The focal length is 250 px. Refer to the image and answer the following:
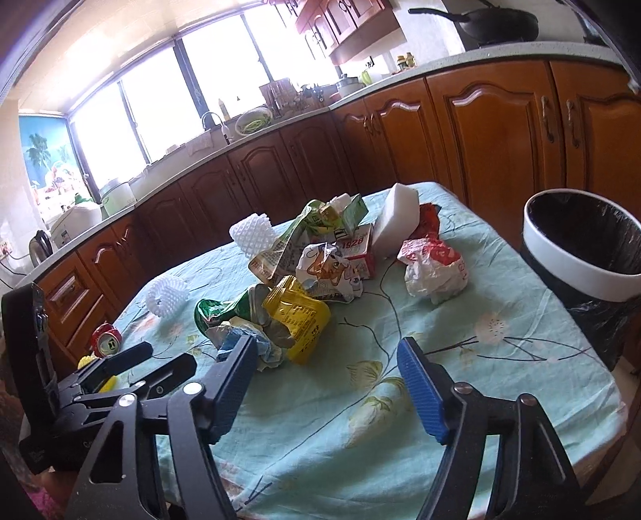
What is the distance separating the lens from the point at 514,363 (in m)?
0.126

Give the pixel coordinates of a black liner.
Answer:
[580,248]

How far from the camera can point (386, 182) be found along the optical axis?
1.225 meters

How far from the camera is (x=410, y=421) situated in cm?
12.9

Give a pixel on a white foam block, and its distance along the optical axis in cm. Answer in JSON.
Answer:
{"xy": [396, 224], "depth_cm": 23.0}

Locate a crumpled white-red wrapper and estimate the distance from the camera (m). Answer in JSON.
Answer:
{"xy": [434, 268], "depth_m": 0.179}

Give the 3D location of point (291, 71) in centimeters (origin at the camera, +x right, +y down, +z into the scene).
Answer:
(-30.2, -180.1, 161.1)

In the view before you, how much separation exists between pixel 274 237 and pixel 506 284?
0.262 meters

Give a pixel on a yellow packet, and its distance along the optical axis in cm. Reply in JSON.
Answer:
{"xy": [296, 316], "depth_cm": 18.4}

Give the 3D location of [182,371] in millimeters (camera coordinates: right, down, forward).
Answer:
(-95, 64, 135)

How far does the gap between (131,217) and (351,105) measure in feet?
4.666

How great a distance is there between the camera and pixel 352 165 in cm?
148.1

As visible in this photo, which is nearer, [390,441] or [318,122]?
[390,441]

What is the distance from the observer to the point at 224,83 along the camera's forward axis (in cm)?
151.7

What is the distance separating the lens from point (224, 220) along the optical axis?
4.706 ft

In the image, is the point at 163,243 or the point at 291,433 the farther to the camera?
the point at 163,243

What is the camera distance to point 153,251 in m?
1.302

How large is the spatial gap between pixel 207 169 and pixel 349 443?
5.069ft

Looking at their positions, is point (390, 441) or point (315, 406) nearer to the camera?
point (390, 441)

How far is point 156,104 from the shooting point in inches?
55.15

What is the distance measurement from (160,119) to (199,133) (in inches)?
18.26
